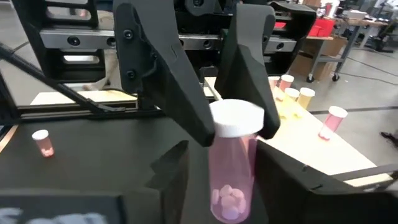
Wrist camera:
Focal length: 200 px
Q1. Is the translucent pink bottle at pixel (x=233, y=165) less than 0.04 m away from the gripper tips or not?
(A) No
(B) Yes
A1. (B) Yes

